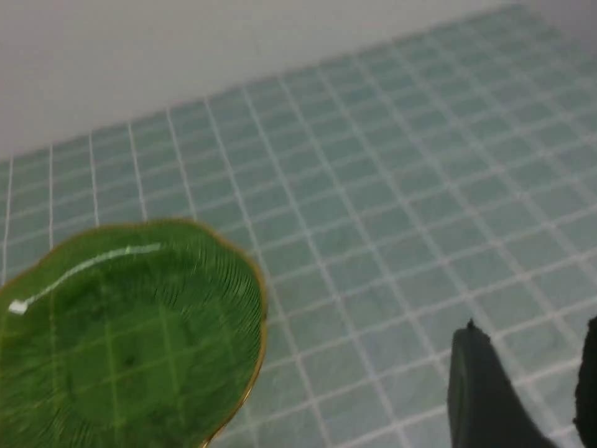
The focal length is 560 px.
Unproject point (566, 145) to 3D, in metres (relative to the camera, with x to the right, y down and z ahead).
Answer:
(0.263, -0.077, 0.551)

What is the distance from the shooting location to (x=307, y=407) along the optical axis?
41.6 centimetres

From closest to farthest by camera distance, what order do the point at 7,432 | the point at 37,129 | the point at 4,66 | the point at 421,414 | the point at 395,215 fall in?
the point at 421,414, the point at 7,432, the point at 395,215, the point at 4,66, the point at 37,129

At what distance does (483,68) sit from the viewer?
661mm

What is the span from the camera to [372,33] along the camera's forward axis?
0.73m

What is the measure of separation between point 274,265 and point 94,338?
16.9 centimetres

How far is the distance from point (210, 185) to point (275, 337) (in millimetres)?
216

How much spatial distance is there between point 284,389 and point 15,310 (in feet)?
0.81

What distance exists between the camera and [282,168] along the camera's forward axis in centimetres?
61.1

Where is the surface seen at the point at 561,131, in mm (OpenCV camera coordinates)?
(265, -93, 566)

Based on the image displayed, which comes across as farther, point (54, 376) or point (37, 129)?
point (37, 129)

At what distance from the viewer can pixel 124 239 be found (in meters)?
0.52

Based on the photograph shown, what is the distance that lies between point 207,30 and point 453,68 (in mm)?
295

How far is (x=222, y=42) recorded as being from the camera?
0.69m

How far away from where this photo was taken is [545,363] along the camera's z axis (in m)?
0.40

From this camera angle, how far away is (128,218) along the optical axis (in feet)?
1.98

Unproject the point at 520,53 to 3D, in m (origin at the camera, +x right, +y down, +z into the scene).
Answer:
(0.263, -0.202, 0.668)

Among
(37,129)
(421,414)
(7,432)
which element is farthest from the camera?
(37,129)

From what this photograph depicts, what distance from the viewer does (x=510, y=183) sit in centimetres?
53.0

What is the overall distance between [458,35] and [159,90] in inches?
15.08

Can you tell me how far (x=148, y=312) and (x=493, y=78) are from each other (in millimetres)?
456

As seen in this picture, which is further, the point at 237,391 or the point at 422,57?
the point at 422,57

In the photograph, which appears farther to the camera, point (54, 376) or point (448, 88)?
point (448, 88)
